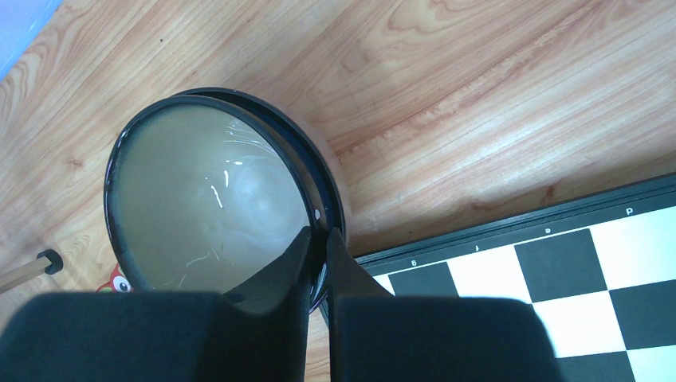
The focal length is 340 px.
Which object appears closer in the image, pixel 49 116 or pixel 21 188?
pixel 49 116

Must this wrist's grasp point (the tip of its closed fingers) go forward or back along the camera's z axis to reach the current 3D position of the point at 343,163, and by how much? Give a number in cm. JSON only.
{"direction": "forward", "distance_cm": 6.9}

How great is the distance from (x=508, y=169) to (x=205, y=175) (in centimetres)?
16.3

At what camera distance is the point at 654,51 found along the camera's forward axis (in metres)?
0.16

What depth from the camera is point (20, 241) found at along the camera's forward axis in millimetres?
336

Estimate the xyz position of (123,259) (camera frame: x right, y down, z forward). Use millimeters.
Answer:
(-110, 37, 176)

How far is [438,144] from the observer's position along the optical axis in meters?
0.20

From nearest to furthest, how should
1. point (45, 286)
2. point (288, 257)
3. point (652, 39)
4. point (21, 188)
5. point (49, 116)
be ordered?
1. point (288, 257)
2. point (652, 39)
3. point (49, 116)
4. point (21, 188)
5. point (45, 286)

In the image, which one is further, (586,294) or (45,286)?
(45,286)

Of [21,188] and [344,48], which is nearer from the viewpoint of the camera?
[344,48]

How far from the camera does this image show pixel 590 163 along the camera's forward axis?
0.18 m

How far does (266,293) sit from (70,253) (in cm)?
33.8

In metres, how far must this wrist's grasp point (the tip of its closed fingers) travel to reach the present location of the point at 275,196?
0.03

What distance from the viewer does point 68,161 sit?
288 millimetres

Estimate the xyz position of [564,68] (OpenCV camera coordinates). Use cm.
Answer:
(11.6, -6.1, 17.1)

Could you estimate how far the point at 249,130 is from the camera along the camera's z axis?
15.2cm

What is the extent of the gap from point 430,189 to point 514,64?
0.08m

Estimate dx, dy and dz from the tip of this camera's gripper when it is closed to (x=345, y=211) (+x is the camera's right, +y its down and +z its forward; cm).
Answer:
(1.1, -1.0, 0.5)

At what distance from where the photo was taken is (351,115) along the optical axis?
0.686 feet

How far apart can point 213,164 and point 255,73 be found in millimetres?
82

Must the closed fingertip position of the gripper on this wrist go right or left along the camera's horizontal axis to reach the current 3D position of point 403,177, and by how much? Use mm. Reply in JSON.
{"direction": "right", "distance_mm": 48}

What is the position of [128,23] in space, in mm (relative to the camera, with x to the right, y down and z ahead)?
(-143, -115, 236)

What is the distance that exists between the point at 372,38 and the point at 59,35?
0.784 ft

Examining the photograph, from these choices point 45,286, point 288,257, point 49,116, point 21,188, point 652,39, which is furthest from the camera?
point 45,286

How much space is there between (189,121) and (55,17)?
19.8 centimetres

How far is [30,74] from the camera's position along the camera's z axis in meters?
0.27

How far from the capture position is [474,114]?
0.19m
